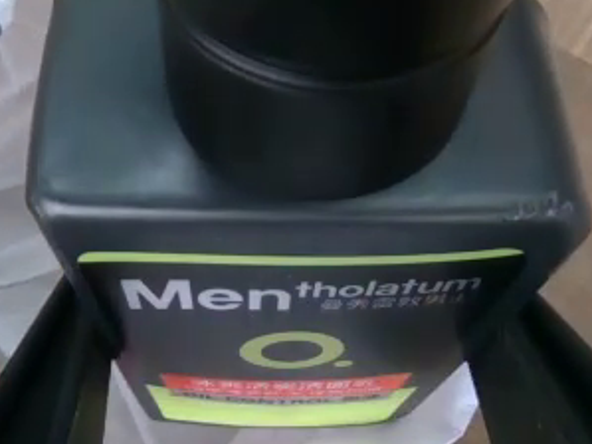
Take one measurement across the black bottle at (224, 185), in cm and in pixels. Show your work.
Actual span: about 6.2 cm
Edges: (28, 185), (579, 185)
Apparent span = 579 - 28 = 551 px
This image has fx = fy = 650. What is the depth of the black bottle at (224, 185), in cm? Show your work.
Distance from the camera = focal length * actual span / apparent span = 650 * 6.2 / 551 = 7.3 cm
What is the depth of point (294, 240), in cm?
7.4
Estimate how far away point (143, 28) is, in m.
0.079
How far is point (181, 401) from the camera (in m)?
0.131
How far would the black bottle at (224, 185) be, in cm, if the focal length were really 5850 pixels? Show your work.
Distance from the camera = focal length * actual span / apparent span = 5850 * 6.2 / 551 = 65.8 cm
